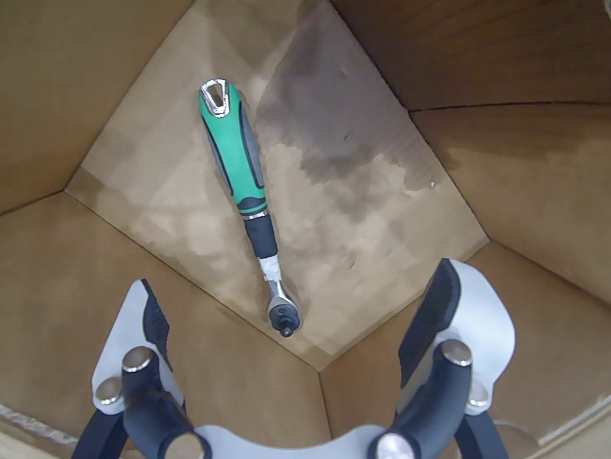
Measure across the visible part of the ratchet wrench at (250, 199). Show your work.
True size ≈ 20.0 cm
Edge pixels: (212, 79), (294, 332)
Apparent size = √((294 − 212)² + (332 − 79)²) = 266 px
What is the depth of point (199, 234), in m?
0.236
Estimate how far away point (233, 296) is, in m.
0.264
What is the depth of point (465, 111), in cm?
14.9
